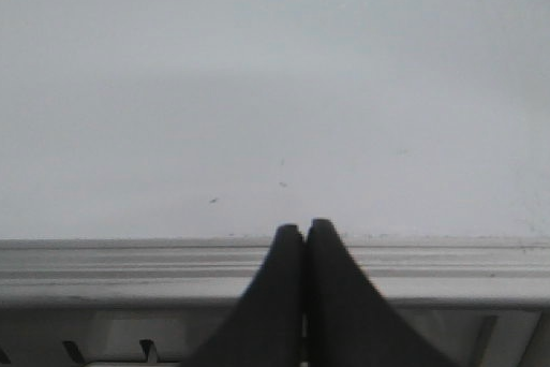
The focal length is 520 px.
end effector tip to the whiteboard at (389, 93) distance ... 10 centimetres
